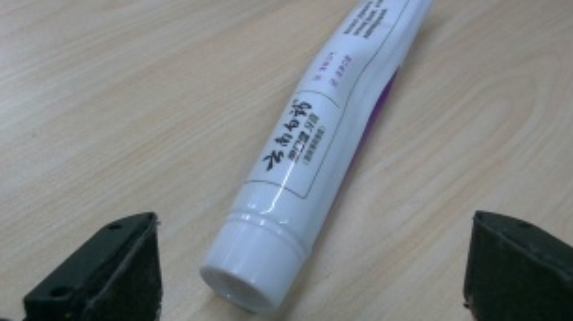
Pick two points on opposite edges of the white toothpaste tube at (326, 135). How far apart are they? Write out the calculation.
True size ~ 3.1 cm
Edge pixels: (283, 113), (356, 151)
Size in the image = sqrt((356 - 283)**2 + (151 - 113)**2) = 82 px
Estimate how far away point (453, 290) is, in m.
0.143
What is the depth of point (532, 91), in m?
0.205
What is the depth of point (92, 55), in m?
0.194
